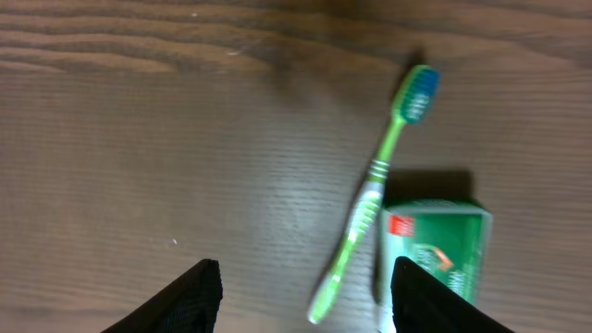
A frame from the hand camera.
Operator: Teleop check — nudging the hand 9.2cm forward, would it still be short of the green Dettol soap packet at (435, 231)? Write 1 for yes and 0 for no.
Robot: 0
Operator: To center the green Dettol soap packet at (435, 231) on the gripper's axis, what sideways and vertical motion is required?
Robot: Move the gripper 7.6cm to the right and 3.1cm down.
